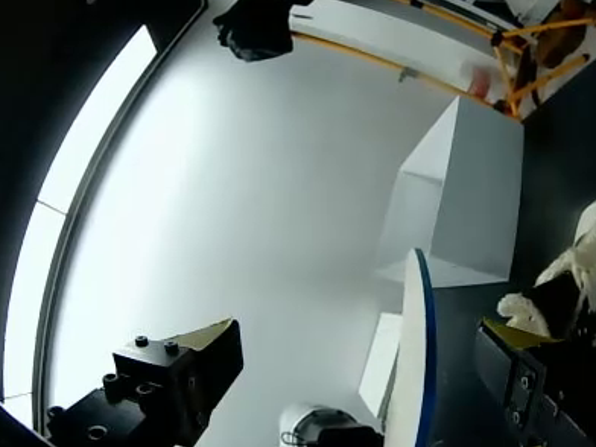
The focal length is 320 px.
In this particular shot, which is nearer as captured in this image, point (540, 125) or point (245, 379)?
point (540, 125)

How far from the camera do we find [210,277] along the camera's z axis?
169.4 centimetres

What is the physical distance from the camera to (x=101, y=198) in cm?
180.0

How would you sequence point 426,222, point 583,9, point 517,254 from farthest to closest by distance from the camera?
point 583,9, point 426,222, point 517,254

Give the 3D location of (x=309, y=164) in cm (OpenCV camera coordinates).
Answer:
(6.1, -33.3, 181.3)

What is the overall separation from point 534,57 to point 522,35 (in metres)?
0.19

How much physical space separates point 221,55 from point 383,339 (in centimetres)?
207.1

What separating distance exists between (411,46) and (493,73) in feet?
2.10

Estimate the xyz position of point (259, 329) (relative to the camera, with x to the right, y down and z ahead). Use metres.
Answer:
(-0.219, 0.554, 1.634)

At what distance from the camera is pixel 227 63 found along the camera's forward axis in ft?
6.56

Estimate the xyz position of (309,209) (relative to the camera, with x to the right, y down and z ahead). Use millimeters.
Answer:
(62, -79, 1760)

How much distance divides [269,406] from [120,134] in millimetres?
1907

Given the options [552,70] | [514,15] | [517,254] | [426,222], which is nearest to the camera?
[517,254]

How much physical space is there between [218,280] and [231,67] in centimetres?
138.3

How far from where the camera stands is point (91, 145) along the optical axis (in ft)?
5.00

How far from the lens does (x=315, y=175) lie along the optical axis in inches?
70.85

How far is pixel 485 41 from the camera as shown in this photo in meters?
1.70

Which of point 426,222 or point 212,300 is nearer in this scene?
point 426,222

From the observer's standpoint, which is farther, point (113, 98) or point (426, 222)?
point (113, 98)

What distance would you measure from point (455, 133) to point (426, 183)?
0.33m

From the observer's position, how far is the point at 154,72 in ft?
6.48

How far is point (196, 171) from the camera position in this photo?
1.82 m

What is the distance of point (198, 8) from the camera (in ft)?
6.92
